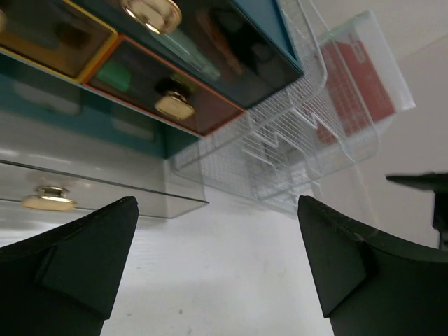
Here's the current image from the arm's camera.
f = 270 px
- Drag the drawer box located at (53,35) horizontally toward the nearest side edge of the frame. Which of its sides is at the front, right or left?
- Left
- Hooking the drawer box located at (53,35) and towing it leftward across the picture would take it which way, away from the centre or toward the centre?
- Away from the centre
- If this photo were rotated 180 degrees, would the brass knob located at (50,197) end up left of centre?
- No
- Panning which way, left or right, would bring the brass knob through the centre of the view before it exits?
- Left
